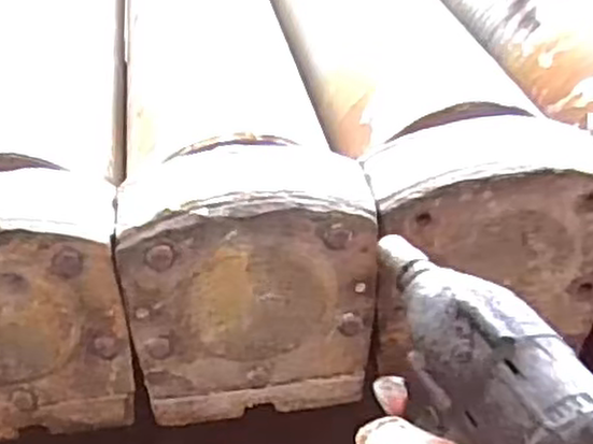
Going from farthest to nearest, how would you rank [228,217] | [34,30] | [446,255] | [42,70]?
[34,30] → [42,70] → [446,255] → [228,217]

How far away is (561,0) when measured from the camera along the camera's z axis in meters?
0.699

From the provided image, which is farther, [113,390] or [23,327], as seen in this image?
[113,390]

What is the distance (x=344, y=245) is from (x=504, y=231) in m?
0.103

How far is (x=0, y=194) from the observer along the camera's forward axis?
49.8 centimetres

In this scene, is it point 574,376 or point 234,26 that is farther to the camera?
point 234,26

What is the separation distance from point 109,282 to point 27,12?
18.22 inches

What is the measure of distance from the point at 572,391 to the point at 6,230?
0.312 m

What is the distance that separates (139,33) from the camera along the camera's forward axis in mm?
794

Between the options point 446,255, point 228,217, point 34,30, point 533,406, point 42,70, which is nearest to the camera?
point 533,406

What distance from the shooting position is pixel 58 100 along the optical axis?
26.12 inches

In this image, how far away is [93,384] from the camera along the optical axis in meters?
0.530

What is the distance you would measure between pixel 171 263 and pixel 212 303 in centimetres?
4.1

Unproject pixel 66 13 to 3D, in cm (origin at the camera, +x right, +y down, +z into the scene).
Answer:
(-24.8, -22.3, 82.7)

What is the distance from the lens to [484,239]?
0.506 meters

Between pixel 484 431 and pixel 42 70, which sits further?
pixel 42 70

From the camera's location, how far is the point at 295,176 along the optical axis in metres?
0.491

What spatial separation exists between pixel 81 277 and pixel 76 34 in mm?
390

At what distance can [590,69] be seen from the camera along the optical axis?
61.4 centimetres

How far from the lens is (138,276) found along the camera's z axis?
0.474 meters

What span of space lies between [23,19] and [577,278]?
1.944 feet

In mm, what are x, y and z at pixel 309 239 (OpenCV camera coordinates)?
(7, 11, 475)

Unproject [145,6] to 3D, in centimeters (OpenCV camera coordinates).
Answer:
(-16.6, -23.5, 85.2)
